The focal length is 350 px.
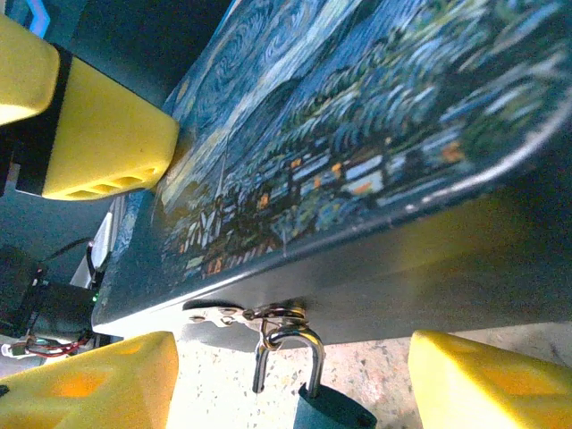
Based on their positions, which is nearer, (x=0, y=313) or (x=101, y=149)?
(x=101, y=149)

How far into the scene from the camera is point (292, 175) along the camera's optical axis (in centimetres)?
6.8

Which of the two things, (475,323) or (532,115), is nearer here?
(532,115)

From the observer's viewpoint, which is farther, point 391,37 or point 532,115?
point 391,37

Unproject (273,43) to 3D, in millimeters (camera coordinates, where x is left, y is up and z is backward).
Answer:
(4, 51, -101)

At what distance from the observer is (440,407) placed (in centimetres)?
7.6

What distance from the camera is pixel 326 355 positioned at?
13.9 centimetres

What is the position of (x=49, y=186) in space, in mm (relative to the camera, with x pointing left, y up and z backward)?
(95, 13, -138)

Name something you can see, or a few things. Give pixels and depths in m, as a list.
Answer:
- padlock (326, 407): 0.094 m

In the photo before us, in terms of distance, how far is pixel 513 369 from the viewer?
7.1 centimetres

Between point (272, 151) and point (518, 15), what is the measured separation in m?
0.048

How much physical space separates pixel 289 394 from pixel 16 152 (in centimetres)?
15.3

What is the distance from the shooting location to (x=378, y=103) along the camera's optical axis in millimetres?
57

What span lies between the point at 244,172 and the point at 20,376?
62 millimetres

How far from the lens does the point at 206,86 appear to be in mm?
139

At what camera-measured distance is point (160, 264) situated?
104mm

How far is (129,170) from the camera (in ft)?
0.422

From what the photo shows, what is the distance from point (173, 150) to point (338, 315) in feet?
0.278
